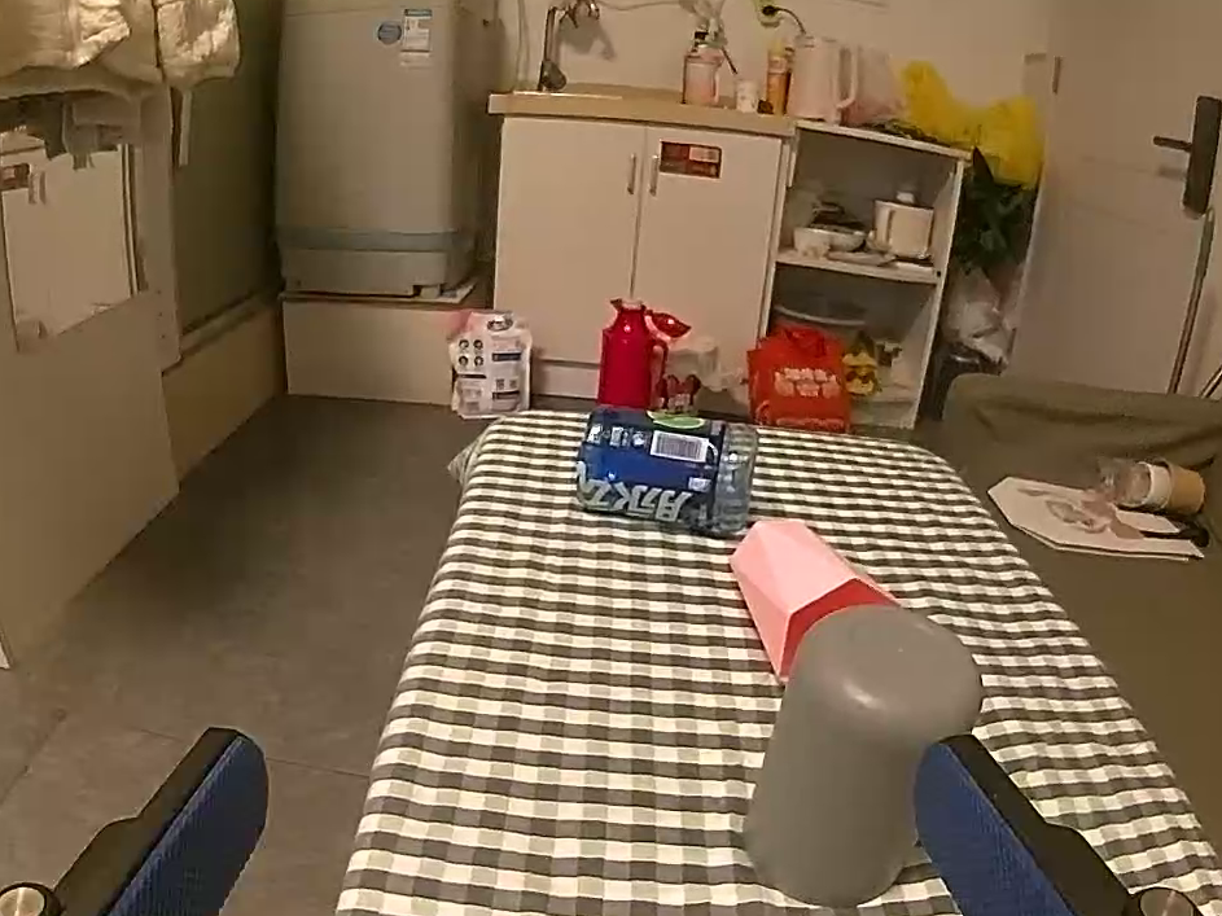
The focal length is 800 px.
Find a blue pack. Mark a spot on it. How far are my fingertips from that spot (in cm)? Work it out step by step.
Where the fingertips would meet: at (587, 721), depth: about 13.1 cm
Blue pack: at (671, 470), depth: about 49.1 cm
Ahead = object depth - fingertip depth = 49.1 - 13.1 = 36.0 cm
Right of the fingertips: about 5.2 cm
Down from the fingertips: about -6.1 cm
Total distance = sqrt(ahead^2 + right^2 + down^2) = sqrt(36.0^2 + 5.2^2 + (-6.1)^2) = 36.9 cm
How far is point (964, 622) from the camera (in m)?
0.440
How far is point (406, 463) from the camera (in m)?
1.720
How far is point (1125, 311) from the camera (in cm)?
151.7
